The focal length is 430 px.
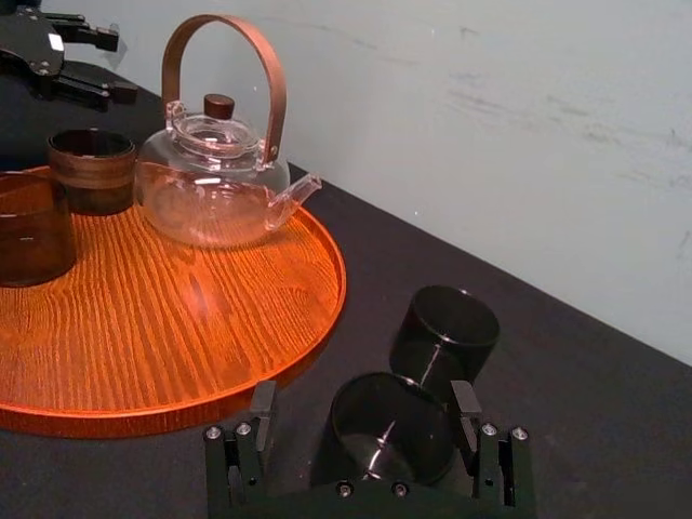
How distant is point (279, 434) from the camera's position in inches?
10.17

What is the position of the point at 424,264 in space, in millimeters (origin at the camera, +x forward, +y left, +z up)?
(465, -83, 2)

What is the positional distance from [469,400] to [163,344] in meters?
0.212

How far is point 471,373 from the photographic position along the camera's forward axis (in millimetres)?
299

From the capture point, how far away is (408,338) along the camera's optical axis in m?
0.305

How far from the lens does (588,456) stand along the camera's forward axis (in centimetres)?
29.6

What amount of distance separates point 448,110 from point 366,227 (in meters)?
0.160

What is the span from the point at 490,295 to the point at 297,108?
1.180 feet

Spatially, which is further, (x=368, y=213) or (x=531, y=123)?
(x=368, y=213)

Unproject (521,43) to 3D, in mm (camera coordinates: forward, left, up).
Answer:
(413, -170, 218)

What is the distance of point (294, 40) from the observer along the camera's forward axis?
55.0cm

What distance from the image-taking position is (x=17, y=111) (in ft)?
1.781

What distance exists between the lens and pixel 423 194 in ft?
1.737

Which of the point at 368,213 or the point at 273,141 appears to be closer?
the point at 273,141

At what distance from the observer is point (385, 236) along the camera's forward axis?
0.497 m

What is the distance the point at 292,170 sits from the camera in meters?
0.600

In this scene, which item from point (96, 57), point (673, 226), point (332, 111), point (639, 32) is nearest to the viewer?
point (639, 32)

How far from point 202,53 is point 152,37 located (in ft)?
0.412

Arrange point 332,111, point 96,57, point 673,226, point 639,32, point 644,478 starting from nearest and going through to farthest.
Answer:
point 644,478, point 639,32, point 673,226, point 332,111, point 96,57

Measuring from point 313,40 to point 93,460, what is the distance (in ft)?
1.665

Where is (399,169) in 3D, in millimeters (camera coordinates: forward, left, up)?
(535, -64, 122)

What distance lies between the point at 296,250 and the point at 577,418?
28.1cm

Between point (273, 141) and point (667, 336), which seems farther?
point (667, 336)
